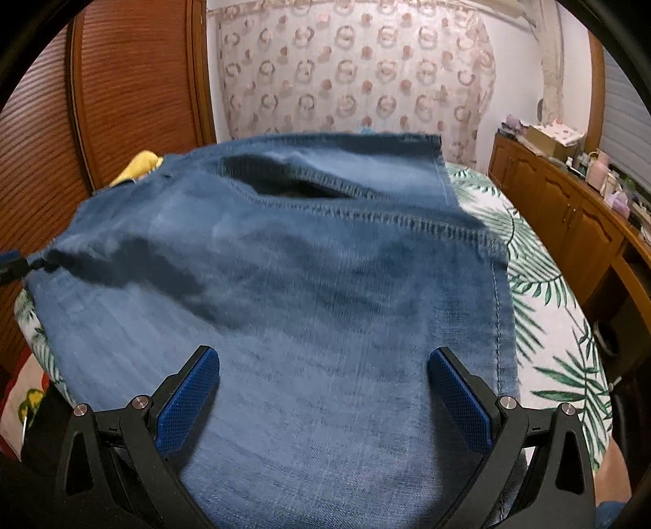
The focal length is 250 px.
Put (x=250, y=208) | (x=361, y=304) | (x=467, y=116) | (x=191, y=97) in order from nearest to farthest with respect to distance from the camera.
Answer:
(x=361, y=304), (x=250, y=208), (x=191, y=97), (x=467, y=116)

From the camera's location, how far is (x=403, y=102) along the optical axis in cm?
149.2

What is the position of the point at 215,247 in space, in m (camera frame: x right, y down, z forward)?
(-0.070, -0.019, 0.150)

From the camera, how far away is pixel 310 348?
4.76 inches

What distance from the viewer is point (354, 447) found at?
0.084 meters

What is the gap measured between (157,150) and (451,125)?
1.894m

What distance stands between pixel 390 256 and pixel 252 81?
7.097ft

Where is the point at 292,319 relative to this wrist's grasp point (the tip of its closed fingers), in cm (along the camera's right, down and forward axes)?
(-1.8, -1.4, 0.2)

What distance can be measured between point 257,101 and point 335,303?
2161mm

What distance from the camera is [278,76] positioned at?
58.38 inches

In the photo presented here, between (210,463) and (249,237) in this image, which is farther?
(249,237)

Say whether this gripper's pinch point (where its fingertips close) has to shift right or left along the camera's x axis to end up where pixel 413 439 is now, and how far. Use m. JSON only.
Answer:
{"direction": "right", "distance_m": 0.035}

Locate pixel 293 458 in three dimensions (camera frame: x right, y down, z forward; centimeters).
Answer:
(-1.2, 7.2, 8.1)

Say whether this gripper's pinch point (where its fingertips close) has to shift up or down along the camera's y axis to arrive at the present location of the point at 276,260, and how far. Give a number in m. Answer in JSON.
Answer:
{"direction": "up", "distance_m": 0.047}

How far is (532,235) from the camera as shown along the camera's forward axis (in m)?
0.210

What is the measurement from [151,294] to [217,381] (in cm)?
8.4

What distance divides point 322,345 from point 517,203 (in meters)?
1.760

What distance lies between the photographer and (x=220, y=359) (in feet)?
0.381

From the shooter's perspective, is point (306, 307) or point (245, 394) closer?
point (245, 394)

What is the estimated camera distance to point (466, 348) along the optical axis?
11.0cm

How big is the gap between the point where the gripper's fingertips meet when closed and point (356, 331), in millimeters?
18

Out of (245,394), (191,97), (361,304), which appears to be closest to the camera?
(245,394)

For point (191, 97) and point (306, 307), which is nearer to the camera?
point (306, 307)

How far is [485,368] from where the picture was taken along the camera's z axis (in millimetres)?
100

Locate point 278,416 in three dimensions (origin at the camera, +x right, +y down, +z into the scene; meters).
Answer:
(-0.020, 0.060, 0.095)

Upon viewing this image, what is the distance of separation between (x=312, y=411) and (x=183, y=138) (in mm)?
1317

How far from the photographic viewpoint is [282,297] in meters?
0.139
